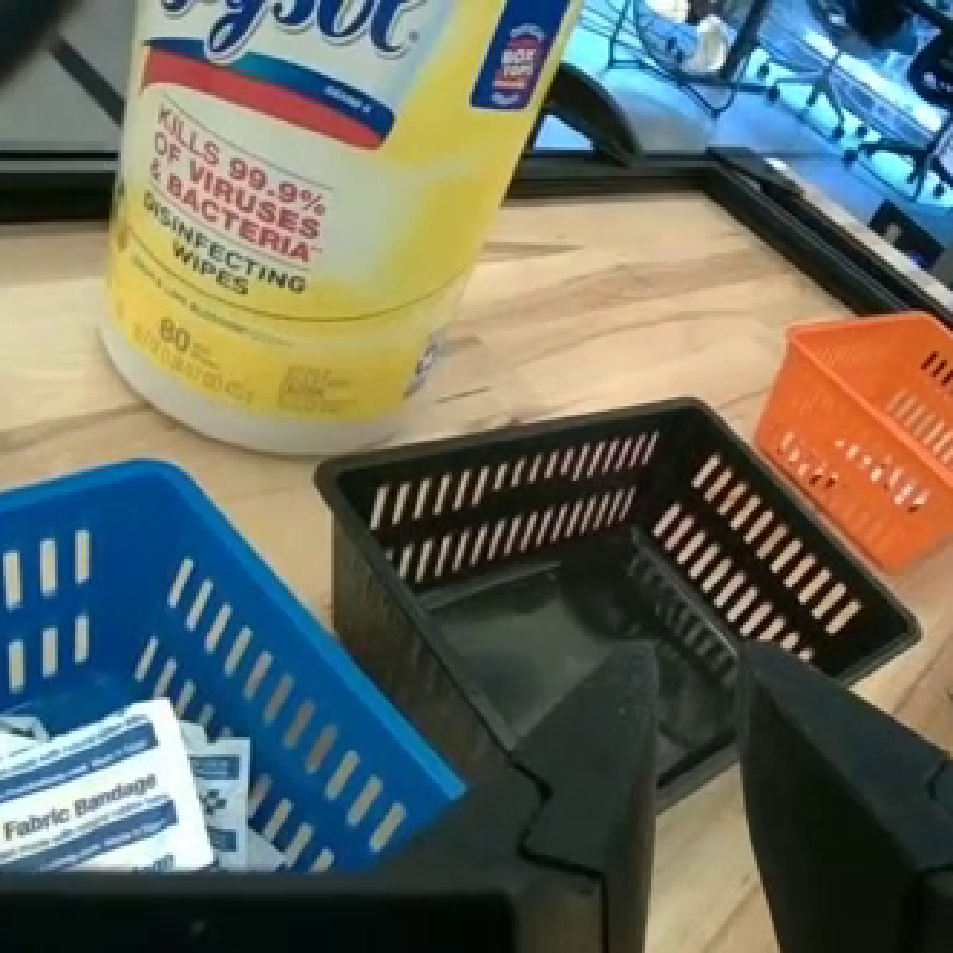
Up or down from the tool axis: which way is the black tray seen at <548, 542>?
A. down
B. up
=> A
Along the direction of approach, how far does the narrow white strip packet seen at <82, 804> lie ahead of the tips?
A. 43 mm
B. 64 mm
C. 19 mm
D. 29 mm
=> A
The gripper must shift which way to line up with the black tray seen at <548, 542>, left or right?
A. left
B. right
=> A
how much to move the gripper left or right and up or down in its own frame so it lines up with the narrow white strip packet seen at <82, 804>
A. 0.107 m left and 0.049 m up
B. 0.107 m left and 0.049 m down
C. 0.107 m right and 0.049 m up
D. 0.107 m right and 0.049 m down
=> B
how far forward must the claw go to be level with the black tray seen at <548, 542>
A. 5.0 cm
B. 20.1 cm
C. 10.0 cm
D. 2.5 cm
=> B
